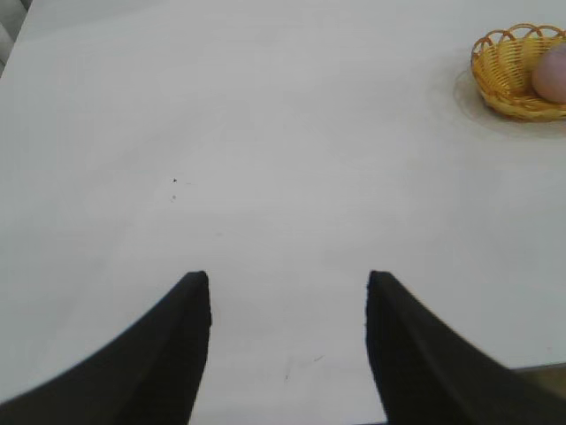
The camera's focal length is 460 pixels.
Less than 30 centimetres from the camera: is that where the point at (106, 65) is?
No.

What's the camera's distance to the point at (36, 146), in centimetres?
About 46.6 centimetres.

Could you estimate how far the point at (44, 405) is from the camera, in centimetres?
About 6.4 centimetres.

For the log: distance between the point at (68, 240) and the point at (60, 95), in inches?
About 7.8 inches.

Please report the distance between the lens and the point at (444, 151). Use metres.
About 0.442 metres.

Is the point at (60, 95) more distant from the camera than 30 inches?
No.

